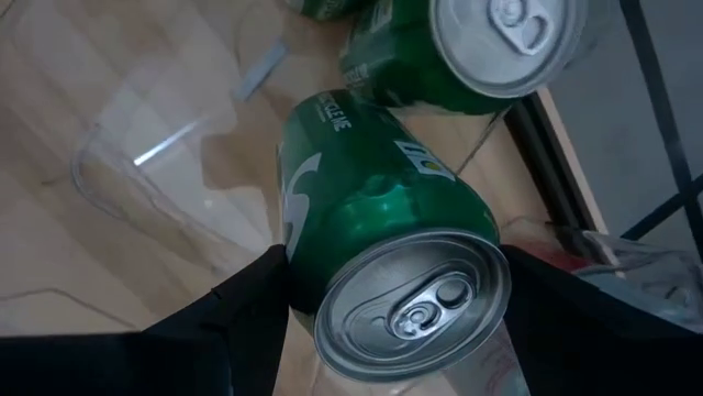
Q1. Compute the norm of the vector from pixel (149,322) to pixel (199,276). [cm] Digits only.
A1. 4.6

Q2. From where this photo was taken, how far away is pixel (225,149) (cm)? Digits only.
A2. 22.4

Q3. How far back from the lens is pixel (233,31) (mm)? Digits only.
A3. 210

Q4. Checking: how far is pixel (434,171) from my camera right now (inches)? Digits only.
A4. 4.0

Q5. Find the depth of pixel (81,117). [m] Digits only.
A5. 0.203

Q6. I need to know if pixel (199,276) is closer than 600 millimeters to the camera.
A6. yes

